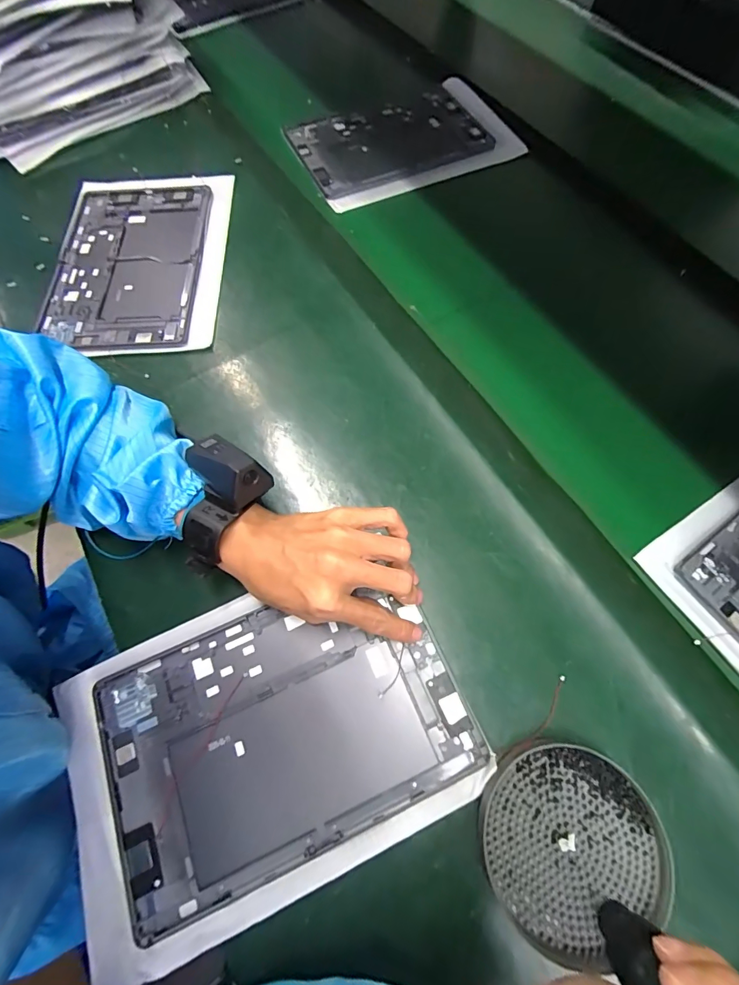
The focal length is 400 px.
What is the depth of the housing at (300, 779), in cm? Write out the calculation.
Edge pixels: (113, 820), (438, 649)
Physical size ≈ 27.2 cm
Size in the image = sqrt((438 - 113)^2 + (820 - 649)^2) = 367 px
Distance from the camera = focal length * physical size / size in the image = 400 * 27.2 / 367 = 29.6 cm
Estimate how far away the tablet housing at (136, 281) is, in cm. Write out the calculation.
Edge pixels: (39, 329), (210, 190)
Physical size ≈ 26.1 cm
Size in the image = sqrt((210 - 39)^2 + (329 - 190)^2) = 220 px
Distance from the camera = focal length * physical size / size in the image = 400 * 26.1 / 220 = 47.5 cm
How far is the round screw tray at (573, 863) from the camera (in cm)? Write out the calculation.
Edge pixels: (576, 745), (576, 971)
Physical size ≈ 14.6 cm
Size in the image = 971 - 745 = 226 px
Distance from the camera = focal length * physical size / size in the image = 400 * 14.6 / 226 = 25.8 cm
